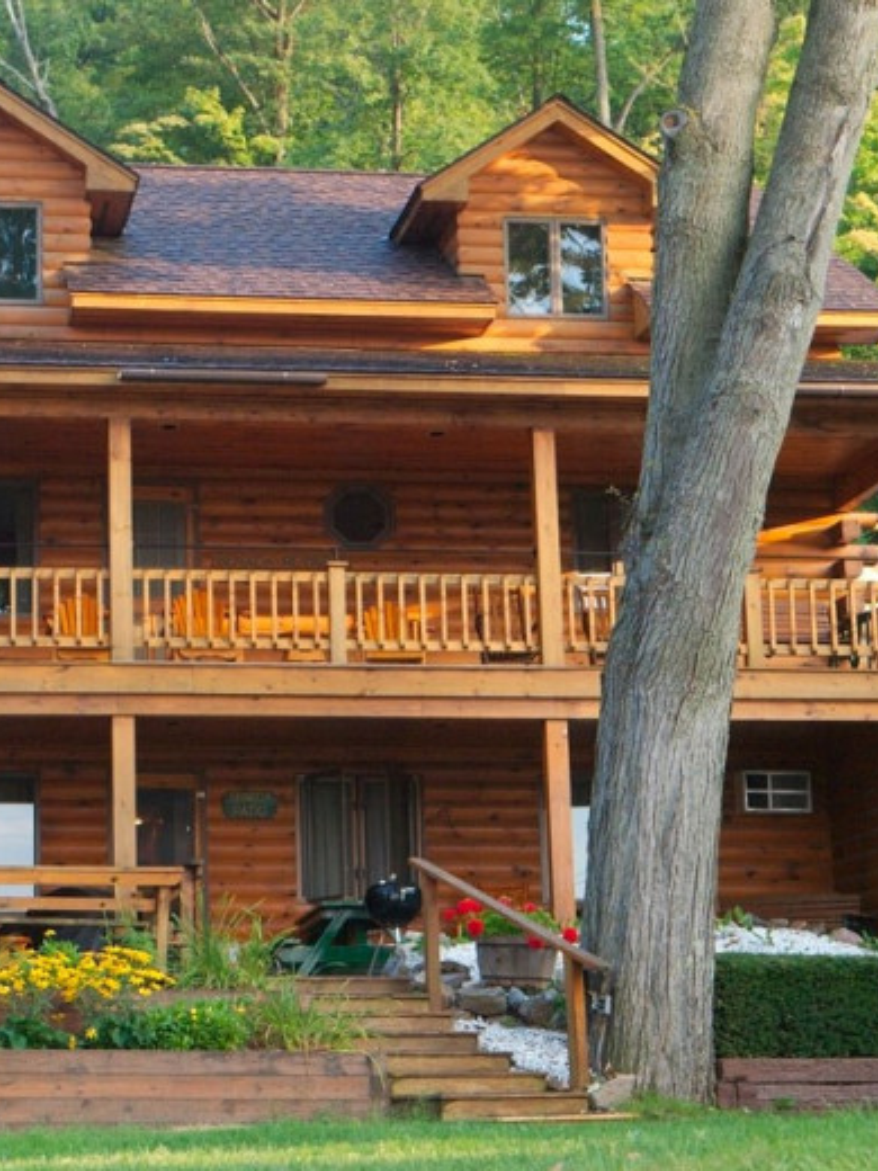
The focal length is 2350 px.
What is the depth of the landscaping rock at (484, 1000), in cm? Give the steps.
Opposite edges: (452, 997), (509, 1005)
Physical size ~ 38.7 cm
Size in the image = sqrt((509 - 452)**2 + (1005 - 997)**2) = 58 px
Distance = focal length * physical size / size in the image = 2350 * 38.7 / 58 = 1568.0 cm
